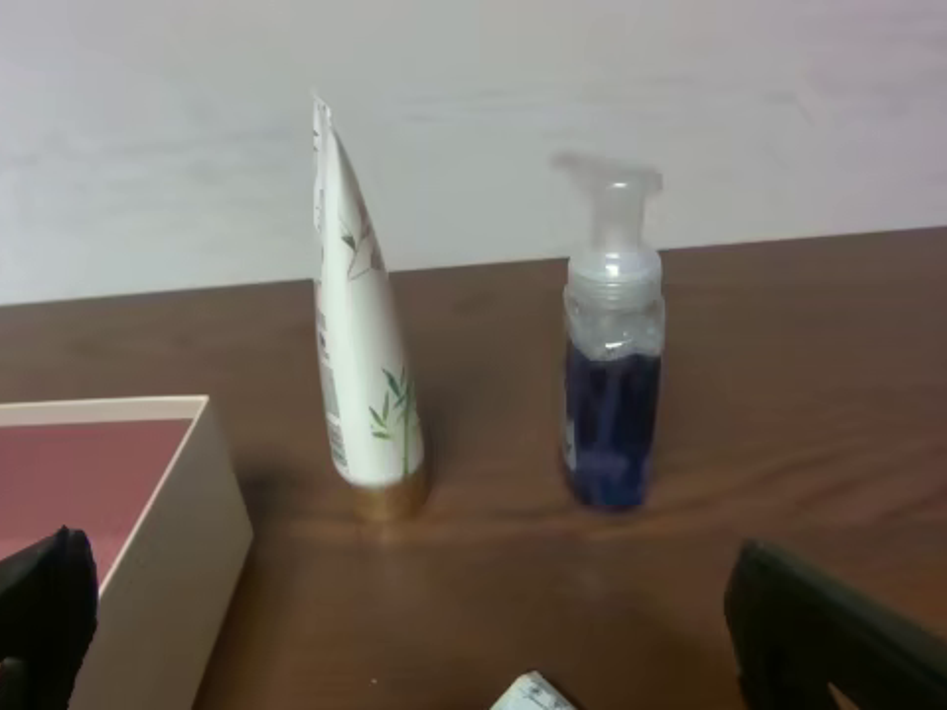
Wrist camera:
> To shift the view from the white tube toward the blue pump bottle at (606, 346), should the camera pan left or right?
right
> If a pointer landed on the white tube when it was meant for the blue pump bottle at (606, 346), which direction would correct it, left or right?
right
